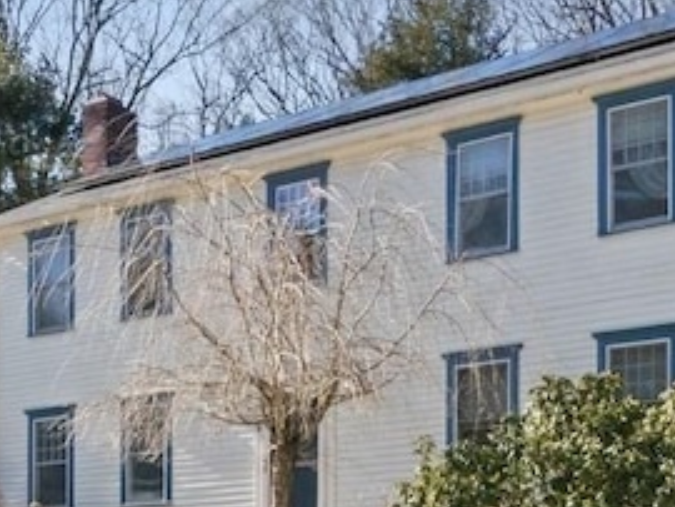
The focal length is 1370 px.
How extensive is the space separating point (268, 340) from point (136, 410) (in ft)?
6.99

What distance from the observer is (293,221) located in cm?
1524

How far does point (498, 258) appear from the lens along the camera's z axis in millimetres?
16253

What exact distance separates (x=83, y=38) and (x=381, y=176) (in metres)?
20.7

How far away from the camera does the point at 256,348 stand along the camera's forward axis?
13.3m

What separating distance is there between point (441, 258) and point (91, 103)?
31.0ft

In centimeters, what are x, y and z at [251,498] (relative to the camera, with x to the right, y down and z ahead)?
(-112, 318, 1757)

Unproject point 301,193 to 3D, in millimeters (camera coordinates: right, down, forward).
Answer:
(-480, -774, 17902)

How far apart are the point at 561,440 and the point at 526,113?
5156 mm

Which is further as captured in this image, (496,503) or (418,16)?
(418,16)

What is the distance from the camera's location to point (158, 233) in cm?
1557

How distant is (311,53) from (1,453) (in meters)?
19.5

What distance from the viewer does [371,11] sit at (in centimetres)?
3660

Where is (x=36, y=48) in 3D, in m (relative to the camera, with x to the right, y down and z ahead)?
(-7.80, -5.31, 35.32)

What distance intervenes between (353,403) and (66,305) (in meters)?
6.31

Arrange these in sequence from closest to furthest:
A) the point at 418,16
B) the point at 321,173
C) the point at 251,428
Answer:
the point at 251,428
the point at 321,173
the point at 418,16

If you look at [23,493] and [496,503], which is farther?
[23,493]

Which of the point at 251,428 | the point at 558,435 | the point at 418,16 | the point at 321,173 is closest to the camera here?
the point at 558,435

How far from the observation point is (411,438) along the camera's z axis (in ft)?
54.0

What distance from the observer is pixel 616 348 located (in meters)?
15.4

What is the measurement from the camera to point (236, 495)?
17724 millimetres

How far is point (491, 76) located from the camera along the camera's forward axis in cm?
1724

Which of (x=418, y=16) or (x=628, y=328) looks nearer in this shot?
(x=628, y=328)
